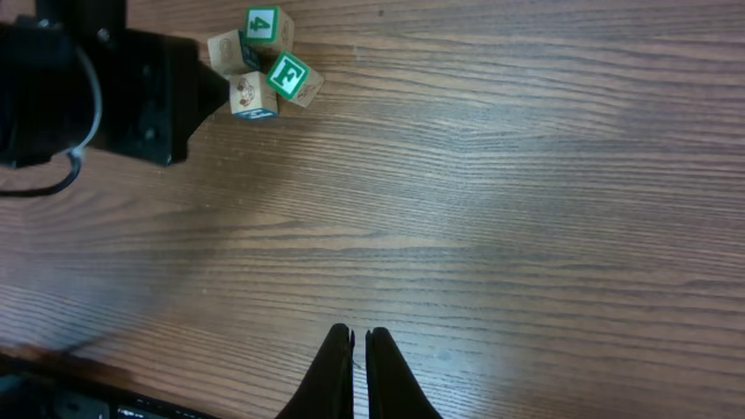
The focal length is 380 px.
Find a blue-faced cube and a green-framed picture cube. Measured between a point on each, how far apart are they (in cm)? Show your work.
Blue-faced cube: at (252, 93), depth ≈ 30.9 cm
Green-framed picture cube: at (293, 79), depth ≈ 29.8 cm
Offset in the image plane ≈ 3.7 cm
Depth offset = 30.9 - 29.8 = 1.1 cm
Distance = sqrt(offset in the image plane^2 + depth offset^2) = sqrt(3.7^2 + 1.1^2) = 3.9 cm
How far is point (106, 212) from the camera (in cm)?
39.2
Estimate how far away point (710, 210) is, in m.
0.26
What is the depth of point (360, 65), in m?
0.32
